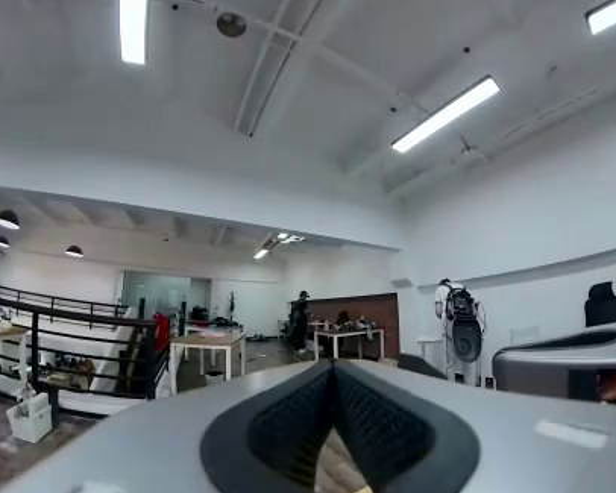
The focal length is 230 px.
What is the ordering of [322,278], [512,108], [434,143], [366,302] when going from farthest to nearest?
1. [322,278]
2. [366,302]
3. [434,143]
4. [512,108]

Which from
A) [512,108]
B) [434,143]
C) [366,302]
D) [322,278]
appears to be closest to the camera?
[512,108]

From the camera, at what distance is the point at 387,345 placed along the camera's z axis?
4.167 m

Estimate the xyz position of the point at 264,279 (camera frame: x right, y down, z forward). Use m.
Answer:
(-1.188, 0.909, 6.230)

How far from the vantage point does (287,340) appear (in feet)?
19.501

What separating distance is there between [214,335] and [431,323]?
11.064 feet

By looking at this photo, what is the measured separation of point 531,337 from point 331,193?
318.2cm

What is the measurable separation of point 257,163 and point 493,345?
409.3 centimetres

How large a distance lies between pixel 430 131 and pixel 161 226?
239.55 inches

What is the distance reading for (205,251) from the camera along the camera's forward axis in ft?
19.064

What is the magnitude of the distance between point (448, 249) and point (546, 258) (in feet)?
4.643

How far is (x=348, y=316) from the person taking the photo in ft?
17.171

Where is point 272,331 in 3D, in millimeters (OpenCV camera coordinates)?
(-1009, 2338, 6115)

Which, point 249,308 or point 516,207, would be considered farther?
point 249,308

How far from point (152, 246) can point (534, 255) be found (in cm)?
743.3

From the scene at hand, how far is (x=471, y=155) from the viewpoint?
8.082ft

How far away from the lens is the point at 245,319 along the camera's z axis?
19.198ft

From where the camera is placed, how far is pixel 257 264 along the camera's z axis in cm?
621.6

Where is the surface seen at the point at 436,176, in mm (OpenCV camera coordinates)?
(1984, -1114, 3181)

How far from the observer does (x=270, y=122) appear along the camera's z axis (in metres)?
2.771

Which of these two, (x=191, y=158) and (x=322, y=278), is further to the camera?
(x=322, y=278)

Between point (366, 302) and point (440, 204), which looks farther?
point (366, 302)

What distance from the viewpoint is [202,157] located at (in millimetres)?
2713
